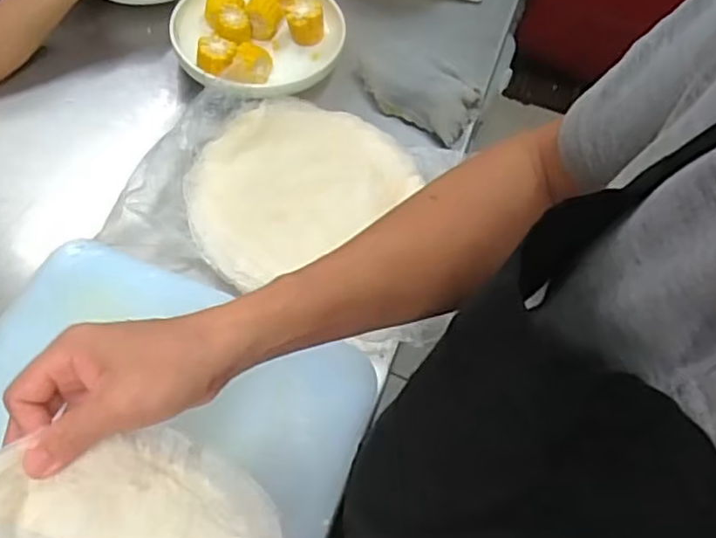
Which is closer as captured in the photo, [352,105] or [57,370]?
[57,370]

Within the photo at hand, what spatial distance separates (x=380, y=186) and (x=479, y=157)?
0.299 metres

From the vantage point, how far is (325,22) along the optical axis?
0.800 meters

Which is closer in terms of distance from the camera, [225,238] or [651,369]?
[651,369]

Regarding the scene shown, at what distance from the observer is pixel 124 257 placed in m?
0.624

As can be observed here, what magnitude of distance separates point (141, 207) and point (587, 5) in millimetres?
1589

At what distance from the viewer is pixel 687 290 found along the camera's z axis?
22.9 cm

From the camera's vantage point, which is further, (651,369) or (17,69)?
(17,69)

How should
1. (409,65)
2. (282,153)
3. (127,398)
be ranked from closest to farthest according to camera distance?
1. (127,398)
2. (282,153)
3. (409,65)

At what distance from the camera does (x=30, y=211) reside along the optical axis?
707mm

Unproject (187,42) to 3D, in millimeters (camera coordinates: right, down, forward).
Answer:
(-233, -308, 821)

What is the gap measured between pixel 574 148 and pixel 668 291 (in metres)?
0.165

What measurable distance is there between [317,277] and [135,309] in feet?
0.922

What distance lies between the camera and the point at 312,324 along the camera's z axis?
398 millimetres

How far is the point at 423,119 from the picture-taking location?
2.574 ft

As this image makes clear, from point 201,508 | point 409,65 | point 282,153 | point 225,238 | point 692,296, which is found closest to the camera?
point 692,296

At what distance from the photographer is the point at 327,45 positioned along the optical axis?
0.808 m

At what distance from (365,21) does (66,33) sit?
404mm

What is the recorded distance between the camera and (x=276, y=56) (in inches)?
32.00

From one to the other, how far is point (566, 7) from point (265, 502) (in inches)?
68.75

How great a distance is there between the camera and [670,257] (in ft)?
0.783

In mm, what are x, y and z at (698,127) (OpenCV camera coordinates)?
(125, -55, 256)

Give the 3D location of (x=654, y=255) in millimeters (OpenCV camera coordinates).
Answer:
(103, -7, 245)
